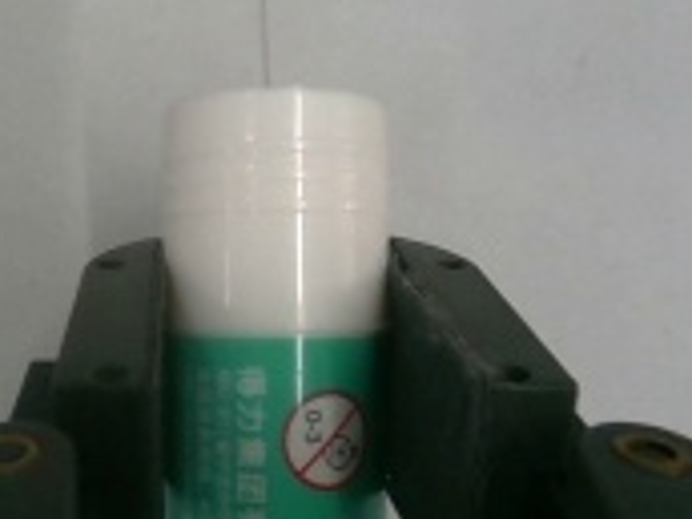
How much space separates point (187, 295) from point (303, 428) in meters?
0.018

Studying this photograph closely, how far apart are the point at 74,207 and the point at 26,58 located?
0.084 feet

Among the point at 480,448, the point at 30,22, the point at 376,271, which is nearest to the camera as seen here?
the point at 480,448

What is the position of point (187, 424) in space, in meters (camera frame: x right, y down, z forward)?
(-0.016, 0.017, 0.089)

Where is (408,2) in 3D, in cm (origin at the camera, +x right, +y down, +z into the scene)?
(1.0, -4.3, 14.9)

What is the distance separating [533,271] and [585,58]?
0.125 feet

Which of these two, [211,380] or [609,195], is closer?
[211,380]

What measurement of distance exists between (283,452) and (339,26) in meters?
0.082

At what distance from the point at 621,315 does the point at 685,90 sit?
0.134 ft

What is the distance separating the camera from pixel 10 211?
0.418 ft

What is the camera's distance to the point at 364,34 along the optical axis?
14.6 cm

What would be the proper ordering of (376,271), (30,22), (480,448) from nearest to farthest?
(480,448)
(376,271)
(30,22)

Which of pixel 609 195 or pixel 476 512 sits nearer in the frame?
pixel 476 512

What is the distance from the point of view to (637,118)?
0.155 meters

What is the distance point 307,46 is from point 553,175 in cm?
4.5

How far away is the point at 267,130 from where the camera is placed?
0.299ft

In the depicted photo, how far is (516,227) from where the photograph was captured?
14.6 centimetres

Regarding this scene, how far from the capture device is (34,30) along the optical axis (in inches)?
5.25

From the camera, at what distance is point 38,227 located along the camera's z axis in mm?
128

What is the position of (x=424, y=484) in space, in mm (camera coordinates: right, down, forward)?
(7, 21, 86)

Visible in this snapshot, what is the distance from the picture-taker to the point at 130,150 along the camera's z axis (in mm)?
134

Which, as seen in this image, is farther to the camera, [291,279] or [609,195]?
[609,195]

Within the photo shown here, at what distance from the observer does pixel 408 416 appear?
90 mm
